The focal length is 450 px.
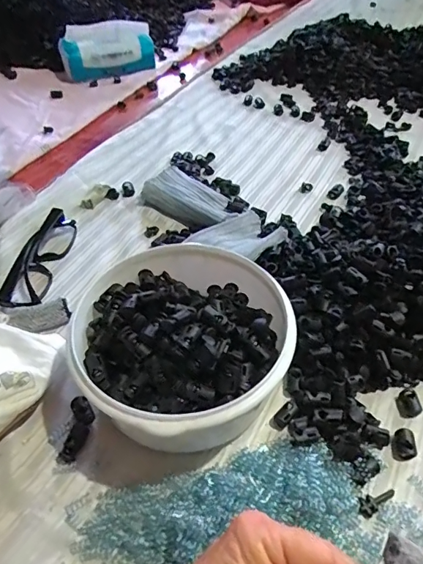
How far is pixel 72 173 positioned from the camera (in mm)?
602

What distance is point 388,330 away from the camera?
1.220 feet

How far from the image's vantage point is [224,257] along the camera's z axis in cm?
38.2

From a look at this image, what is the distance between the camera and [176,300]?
0.342m

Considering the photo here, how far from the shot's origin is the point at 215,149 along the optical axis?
0.639 m

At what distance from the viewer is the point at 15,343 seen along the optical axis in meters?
0.383

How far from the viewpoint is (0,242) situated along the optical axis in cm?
49.2

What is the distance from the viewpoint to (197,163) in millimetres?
606

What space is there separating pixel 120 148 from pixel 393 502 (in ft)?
1.859

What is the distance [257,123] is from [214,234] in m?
0.309

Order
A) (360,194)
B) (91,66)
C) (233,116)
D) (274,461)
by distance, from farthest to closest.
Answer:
(91,66)
(233,116)
(360,194)
(274,461)

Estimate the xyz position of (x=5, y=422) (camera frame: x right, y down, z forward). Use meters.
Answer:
(-0.151, 0.102, 0.325)

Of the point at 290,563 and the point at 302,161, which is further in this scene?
the point at 302,161

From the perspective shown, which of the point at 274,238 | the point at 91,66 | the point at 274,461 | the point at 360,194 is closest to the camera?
the point at 274,461

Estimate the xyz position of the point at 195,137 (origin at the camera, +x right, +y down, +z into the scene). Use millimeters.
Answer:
(-25, -216, 665)

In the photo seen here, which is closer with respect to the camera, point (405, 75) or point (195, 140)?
point (195, 140)

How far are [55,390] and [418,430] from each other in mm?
292

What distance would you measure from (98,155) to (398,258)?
1.462ft

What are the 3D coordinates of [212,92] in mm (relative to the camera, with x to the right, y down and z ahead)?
(2, -330, 777)

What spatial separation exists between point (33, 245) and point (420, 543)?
0.429 m

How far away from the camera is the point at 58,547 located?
0.293 m

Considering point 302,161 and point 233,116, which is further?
point 233,116

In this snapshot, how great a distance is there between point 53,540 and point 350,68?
2.573 feet
